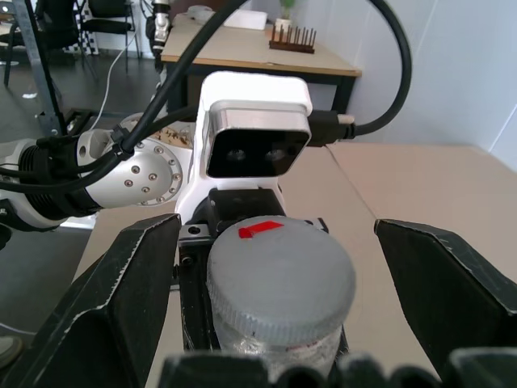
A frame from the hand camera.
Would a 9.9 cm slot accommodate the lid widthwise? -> Yep.
